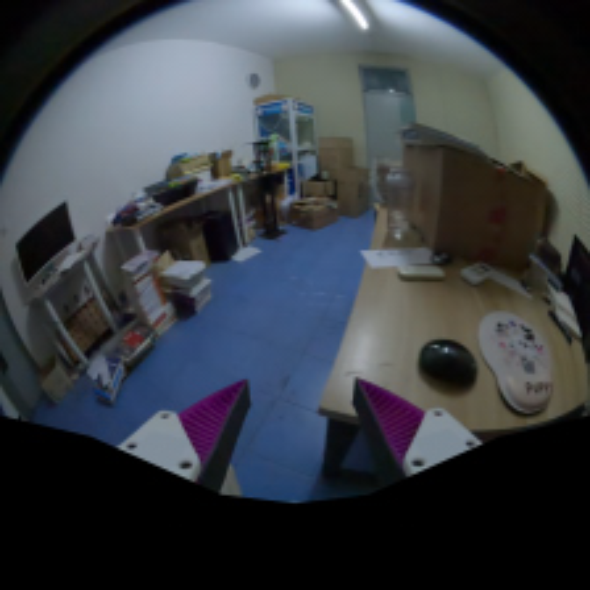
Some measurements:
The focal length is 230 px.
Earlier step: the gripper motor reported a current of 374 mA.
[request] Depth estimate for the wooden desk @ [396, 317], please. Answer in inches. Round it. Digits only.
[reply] 15
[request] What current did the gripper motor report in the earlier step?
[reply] The gripper motor reported a current of 374 mA.
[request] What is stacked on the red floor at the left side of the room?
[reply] The floor is blue; books or papers are stacked there.
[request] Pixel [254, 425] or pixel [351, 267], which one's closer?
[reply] pixel [254, 425]
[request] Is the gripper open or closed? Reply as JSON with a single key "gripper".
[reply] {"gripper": "open"}
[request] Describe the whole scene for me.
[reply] This is a cluttered office-like room with a blue floor and pale walls, seen past two gripper fingers. On the right is a wooden desk with a mouse, a patterned mouse pad and a big cardboard box. Along the left are a monitor, piles of books or papers and a long crowded table, with shelves and more boxes at the back.
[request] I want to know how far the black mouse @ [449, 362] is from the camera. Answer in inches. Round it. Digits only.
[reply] 10
